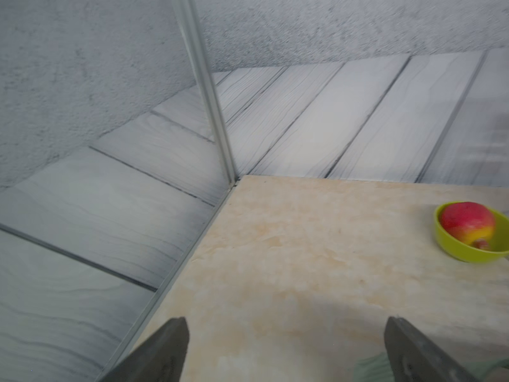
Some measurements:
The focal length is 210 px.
[request] In the left-right direction, how far is the red-yellow fruit from the fingers in mm?
[reply] Right: 283mm.
[request] How far off is the red-yellow fruit from whoever took this picture in mm?
[reply] 322mm.
